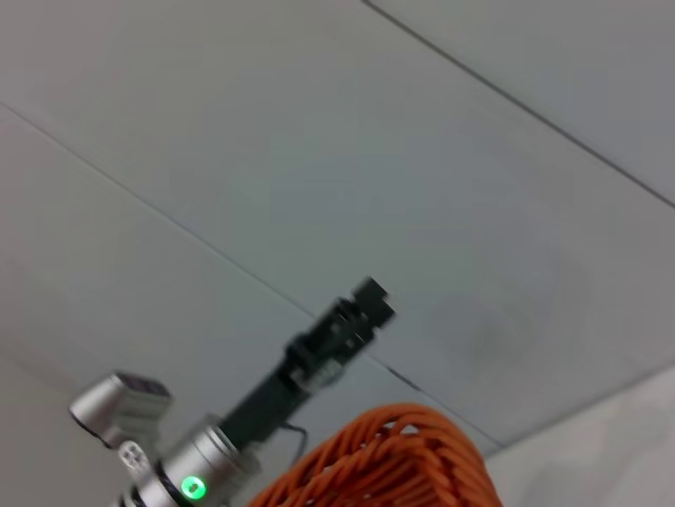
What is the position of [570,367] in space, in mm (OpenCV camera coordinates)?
(214, 106, 611)

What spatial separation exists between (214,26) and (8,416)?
2.666 ft

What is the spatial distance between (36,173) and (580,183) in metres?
0.638

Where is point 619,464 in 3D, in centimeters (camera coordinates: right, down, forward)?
(22.0, 16.7, 51.6)

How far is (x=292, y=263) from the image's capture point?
69.7 centimetres

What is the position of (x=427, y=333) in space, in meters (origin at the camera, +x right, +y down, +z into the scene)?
(0.087, 0.082, 0.670)

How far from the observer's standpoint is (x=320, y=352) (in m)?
0.499

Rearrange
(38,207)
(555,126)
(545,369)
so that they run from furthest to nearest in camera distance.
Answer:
(38,207), (545,369), (555,126)

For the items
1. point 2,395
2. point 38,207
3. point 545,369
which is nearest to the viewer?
point 545,369

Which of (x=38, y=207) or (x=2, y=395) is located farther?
(x=2, y=395)

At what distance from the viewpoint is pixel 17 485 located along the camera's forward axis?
0.991 m

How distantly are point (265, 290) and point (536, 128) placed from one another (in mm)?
376

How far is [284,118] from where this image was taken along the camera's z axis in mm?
585

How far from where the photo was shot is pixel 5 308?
1041 mm

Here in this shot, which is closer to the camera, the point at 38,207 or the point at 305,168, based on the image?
the point at 305,168

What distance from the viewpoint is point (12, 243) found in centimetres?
91.6

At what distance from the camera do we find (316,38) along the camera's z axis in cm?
52.5

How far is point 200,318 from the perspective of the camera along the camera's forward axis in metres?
0.833

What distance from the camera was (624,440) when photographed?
0.534 metres

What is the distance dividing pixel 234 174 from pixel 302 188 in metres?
0.077

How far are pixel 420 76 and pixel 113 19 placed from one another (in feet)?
0.995

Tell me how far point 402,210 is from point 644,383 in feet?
0.859

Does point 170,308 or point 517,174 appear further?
point 170,308
